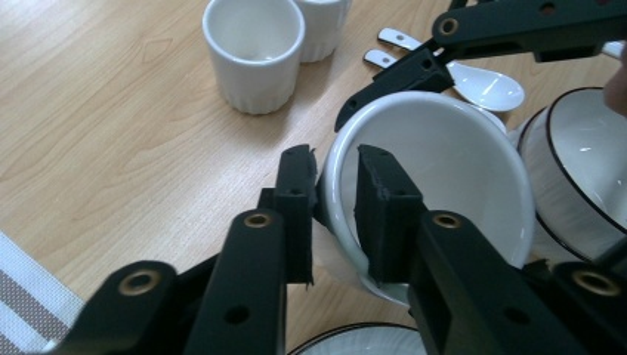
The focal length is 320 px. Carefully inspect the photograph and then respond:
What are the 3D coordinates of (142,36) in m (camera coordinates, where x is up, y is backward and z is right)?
(0.114, -0.258, -0.137)

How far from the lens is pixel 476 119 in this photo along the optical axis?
101mm

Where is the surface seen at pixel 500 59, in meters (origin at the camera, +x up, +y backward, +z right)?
(0.113, -0.308, 0.183)

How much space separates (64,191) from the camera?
0.700 feet

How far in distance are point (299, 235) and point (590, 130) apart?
25.0 cm

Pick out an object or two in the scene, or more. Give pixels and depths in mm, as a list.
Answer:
- black-rimmed bowl [584,161]: 229 mm
- small white bowl [444,161]: 109 mm

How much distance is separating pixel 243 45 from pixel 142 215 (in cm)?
14.2

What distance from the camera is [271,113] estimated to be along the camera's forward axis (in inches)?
10.01

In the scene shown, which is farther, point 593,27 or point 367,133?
point 367,133

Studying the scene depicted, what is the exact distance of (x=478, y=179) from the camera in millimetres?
101

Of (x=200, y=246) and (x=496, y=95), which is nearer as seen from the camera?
(x=200, y=246)

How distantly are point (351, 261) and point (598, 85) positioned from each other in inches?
15.00

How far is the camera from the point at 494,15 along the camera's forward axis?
0.088 meters

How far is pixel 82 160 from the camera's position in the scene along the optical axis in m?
0.221

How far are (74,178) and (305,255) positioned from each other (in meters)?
0.213

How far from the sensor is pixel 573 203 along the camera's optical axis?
16.9cm

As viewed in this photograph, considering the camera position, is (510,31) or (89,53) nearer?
(510,31)

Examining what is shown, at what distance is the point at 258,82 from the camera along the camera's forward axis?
8.10 inches
